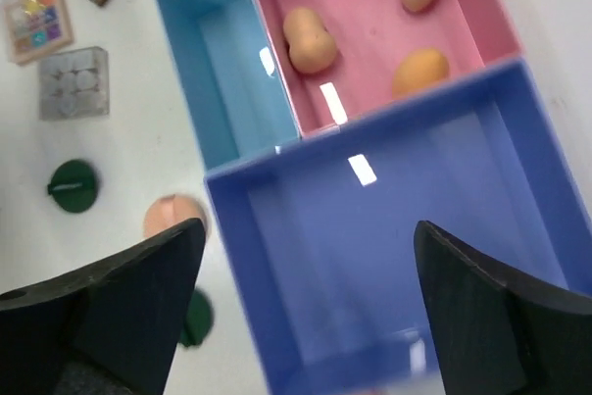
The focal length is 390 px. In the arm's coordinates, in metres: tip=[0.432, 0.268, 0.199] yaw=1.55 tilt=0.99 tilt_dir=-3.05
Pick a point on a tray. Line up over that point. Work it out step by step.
Tray: at (319, 217)
Spot straight below the gripper: (351, 225)
Error right in the image ≈ -0.027 m
Error up in the image ≈ 0.006 m
Image right, in the arm's axes = (cos(yaw), sin(yaw)) = (cos(1.55), sin(1.55)) = (0.021, 1.000)
Image up, in the arm's axes = (-sin(yaw), cos(yaw)) = (-1.000, 0.021)
Move = error right × image right + error up × image up = -0.027 × (0.021, 1.000) + 0.006 × (-1.000, 0.021) = (-0.007, -0.027) m
New position = tip + move = (0.432, 0.268) + (-0.007, -0.027) = (0.425, 0.241) m
Length of the move = √((-0.007)² + (-0.027)²) = 0.028 m
Lined up already (within 0.02 m)? 0.028 ≥ 0.02, so no
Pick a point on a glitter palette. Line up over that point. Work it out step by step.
Glitter palette: at (35, 13)
Spot straight below the gripper: (351, 225)
Error right in the image ≈ -0.325 m
Error up in the image ≈ 0.214 m
Image right, in the arm's axes = (cos(yaw), sin(yaw)) = (cos(1.55), sin(1.55)) = (0.021, 1.000)
Image up, in the arm's axes = (-sin(yaw), cos(yaw)) = (-1.000, 0.021)
Move = error right × image right + error up × image up = -0.325 × (0.021, 1.000) + 0.214 × (-1.000, 0.021) = (-0.221, -0.321) m
New position = tip + move = (0.432, 0.268) + (-0.221, -0.321) = (0.211, -0.053) m
Length of the move = √((-0.221)² + (-0.321)²) = 0.390 m
Lined up already (within 0.02 m)? 0.390 ≥ 0.02, so no
